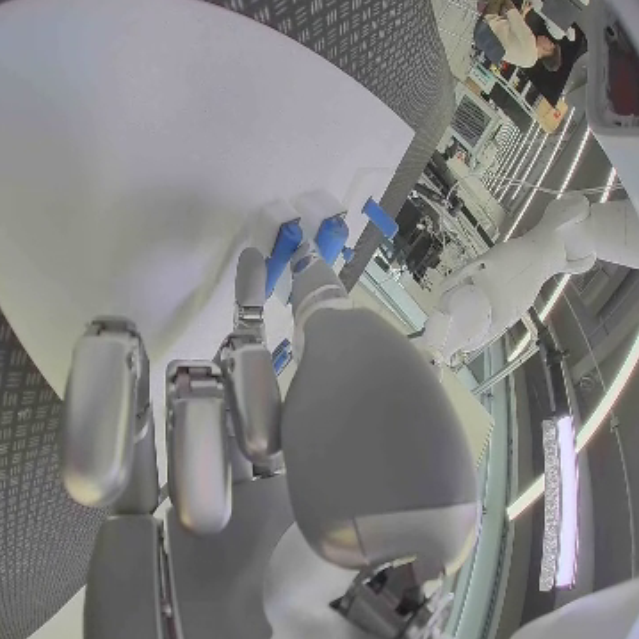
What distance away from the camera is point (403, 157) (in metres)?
0.296

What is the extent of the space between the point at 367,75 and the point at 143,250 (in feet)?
0.482

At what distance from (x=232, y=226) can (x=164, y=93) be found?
60 millimetres

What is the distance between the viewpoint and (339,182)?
0.569ft

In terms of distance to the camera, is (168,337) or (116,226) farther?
(168,337)

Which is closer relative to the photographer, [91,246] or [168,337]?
[91,246]

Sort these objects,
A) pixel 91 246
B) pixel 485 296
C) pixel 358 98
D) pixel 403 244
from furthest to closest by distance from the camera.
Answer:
pixel 403 244 > pixel 485 296 > pixel 358 98 > pixel 91 246

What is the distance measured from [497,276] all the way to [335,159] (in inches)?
13.16

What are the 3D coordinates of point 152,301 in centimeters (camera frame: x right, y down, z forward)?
(-6.9, -0.7, 8.4)

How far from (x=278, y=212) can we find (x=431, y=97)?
0.288m

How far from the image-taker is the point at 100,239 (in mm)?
51

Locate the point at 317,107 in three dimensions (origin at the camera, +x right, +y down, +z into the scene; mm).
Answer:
(1, -85, 103)

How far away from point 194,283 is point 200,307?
17 mm

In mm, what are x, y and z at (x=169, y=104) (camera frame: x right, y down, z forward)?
(-40, -49, 49)

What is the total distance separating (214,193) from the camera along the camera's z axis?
83 mm

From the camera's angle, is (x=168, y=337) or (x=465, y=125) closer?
(x=168, y=337)

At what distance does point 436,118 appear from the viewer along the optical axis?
0.354 m

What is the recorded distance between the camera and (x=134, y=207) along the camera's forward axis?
57mm

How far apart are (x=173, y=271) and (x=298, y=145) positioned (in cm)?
7.7

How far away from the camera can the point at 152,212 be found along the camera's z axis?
6.4 centimetres

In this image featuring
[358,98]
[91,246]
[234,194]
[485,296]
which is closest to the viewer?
[91,246]

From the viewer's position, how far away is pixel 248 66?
61mm

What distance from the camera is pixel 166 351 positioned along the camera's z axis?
110 millimetres
